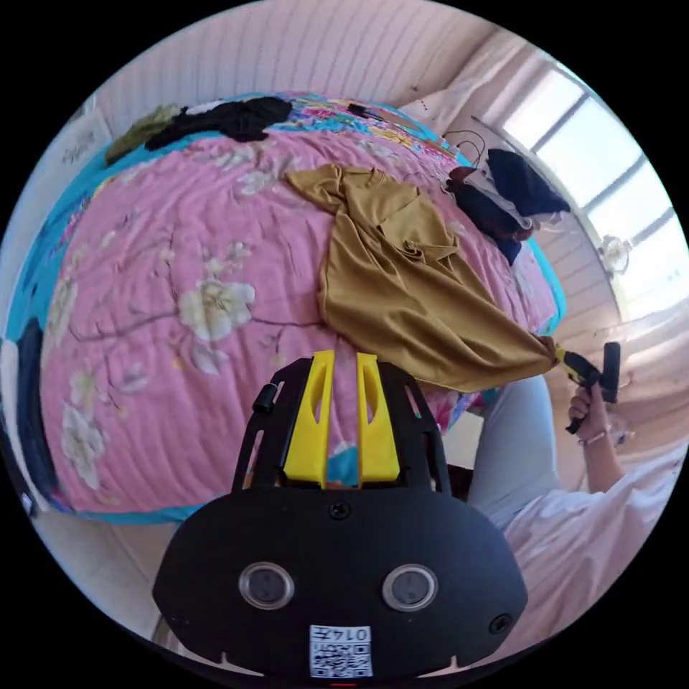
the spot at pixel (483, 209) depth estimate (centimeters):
47.1
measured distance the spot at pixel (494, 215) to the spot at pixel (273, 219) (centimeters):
65.5
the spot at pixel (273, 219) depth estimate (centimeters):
30.8
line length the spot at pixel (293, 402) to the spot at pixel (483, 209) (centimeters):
77.5
